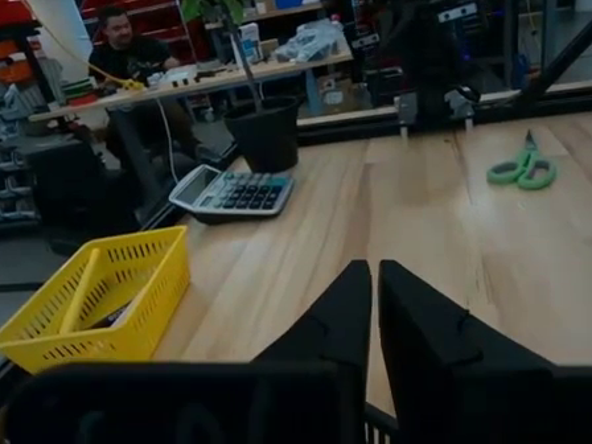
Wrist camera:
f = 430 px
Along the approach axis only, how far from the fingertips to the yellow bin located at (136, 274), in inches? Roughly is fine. ~12 inches
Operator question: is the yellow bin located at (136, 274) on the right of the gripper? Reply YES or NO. NO
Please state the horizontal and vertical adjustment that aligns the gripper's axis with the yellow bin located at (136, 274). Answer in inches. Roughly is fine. 9 inches left, then 6 inches down
